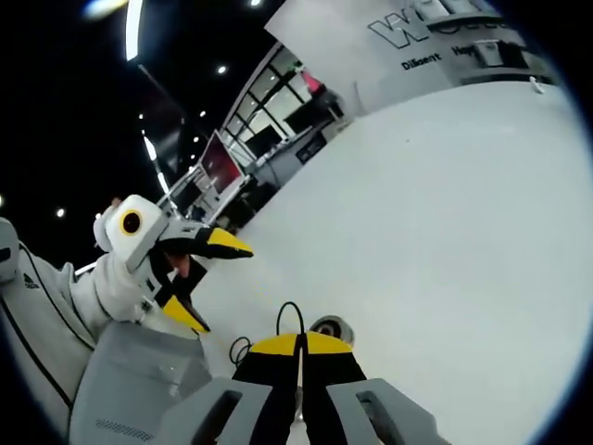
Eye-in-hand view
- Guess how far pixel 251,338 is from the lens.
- Somewhere near 23.6cm.
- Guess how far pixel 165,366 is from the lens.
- Somewhere near 22.3cm.
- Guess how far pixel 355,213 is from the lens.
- Somewhere near 29.7cm.
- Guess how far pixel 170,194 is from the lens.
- Somewhere near 465.4cm.
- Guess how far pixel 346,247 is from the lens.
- Somewhere near 25.5cm.
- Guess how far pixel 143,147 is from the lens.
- Somewhere near 247.7cm.
